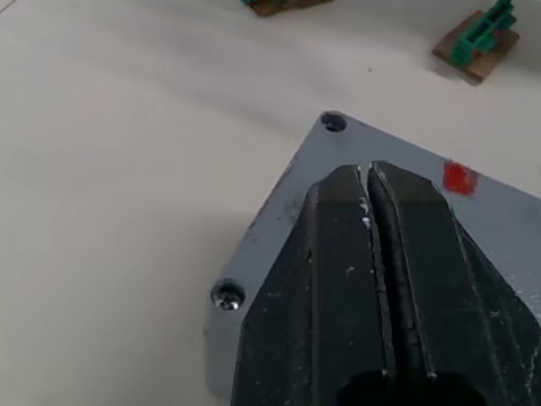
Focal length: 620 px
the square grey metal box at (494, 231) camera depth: 15.4cm
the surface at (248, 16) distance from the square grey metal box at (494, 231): 15.7cm
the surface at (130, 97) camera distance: 23.3cm
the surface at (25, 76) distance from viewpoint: 23.4cm
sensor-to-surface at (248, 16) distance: 26.4cm
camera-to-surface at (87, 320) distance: 18.2cm
